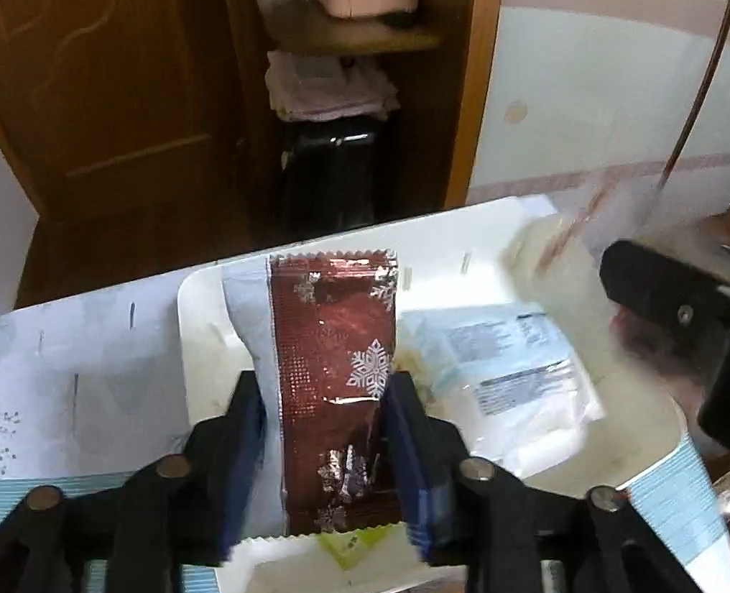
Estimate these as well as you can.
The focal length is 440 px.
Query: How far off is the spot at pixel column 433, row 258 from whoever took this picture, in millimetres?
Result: 383
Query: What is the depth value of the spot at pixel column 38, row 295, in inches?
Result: 44.5
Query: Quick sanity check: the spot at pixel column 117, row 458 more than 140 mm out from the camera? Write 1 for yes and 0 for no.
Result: 1
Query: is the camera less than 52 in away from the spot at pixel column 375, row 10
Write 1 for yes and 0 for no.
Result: 1
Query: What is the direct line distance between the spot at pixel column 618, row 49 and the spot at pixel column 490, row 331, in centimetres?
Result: 77.8
